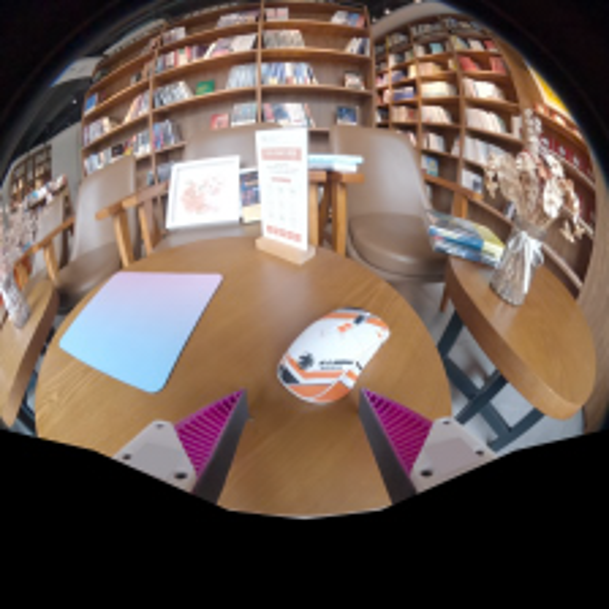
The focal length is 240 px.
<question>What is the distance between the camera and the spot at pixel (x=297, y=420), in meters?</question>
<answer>About 0.185 meters.</answer>
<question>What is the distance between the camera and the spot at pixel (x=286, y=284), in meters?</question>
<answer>About 0.334 meters.</answer>
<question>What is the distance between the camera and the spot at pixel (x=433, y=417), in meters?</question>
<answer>About 0.178 meters.</answer>
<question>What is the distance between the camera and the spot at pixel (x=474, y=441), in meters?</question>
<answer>About 0.070 meters.</answer>
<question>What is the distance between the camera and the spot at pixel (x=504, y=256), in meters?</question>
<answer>About 0.298 meters.</answer>
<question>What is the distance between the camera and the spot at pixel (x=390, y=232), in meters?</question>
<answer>About 0.743 meters.</answer>
